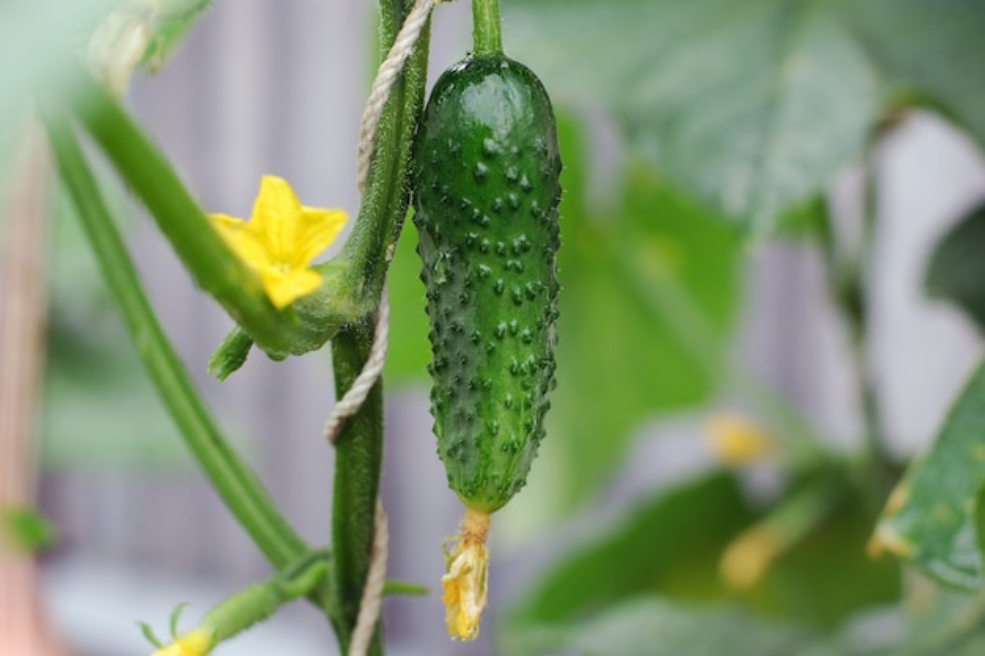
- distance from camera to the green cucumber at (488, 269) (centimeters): 43
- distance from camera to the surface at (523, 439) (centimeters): 44
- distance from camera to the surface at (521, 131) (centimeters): 44
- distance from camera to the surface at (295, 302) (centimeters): 42
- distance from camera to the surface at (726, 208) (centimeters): 64
